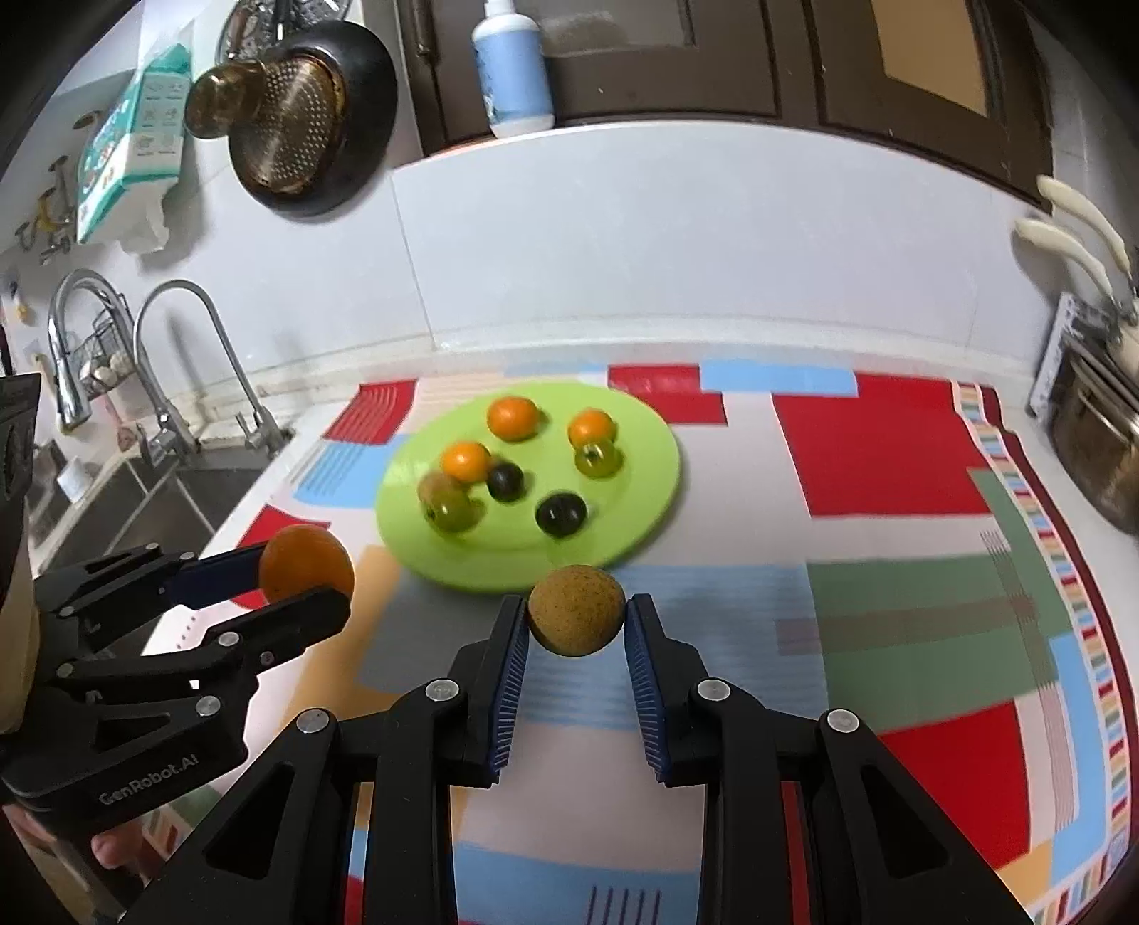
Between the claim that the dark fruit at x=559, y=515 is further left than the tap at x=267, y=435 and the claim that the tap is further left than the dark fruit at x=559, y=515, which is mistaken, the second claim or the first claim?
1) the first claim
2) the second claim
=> 1
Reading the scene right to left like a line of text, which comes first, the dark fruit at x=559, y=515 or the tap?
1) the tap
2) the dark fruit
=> 2
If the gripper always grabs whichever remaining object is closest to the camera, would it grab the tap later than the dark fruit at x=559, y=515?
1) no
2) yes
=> 2
